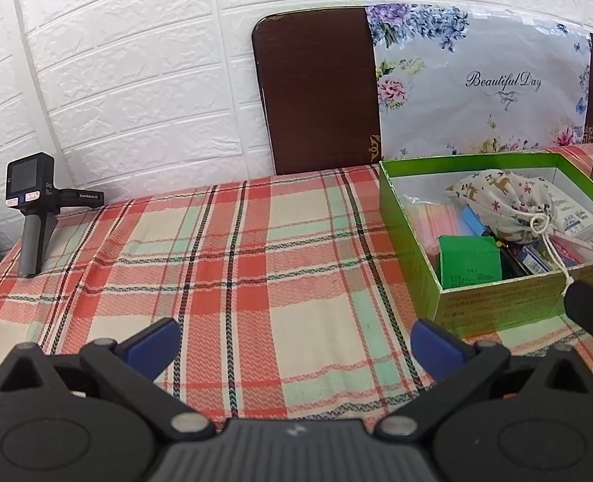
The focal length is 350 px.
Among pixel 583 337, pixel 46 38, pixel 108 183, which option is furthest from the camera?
pixel 108 183

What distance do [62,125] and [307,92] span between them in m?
0.411

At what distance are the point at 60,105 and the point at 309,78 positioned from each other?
1.345 feet

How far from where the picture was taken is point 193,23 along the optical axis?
1.388 feet

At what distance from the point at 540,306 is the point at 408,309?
0.125 metres

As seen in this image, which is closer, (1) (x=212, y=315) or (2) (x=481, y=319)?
(2) (x=481, y=319)

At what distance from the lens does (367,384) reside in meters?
0.255

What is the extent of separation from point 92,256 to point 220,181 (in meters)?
0.246

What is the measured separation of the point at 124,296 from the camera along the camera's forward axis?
362 mm

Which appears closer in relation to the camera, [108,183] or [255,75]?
[255,75]

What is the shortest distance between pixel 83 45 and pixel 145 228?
12.23 inches

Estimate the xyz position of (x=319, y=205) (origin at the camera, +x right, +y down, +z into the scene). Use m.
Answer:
(0.031, -0.047, 0.465)

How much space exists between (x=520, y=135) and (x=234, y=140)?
51.3 cm

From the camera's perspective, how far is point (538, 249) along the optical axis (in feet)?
0.937

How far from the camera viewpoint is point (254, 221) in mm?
457

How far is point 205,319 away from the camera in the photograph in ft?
1.084

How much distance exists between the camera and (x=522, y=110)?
508mm

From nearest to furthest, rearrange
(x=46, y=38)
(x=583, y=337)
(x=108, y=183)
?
1. (x=583, y=337)
2. (x=46, y=38)
3. (x=108, y=183)

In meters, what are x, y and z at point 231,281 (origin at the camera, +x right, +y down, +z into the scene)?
(-0.069, 0.043, 0.372)

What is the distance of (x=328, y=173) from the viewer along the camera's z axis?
53.9 cm

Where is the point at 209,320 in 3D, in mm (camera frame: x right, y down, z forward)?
(-84, 77, 328)

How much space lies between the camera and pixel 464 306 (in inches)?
9.66

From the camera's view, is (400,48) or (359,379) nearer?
(359,379)
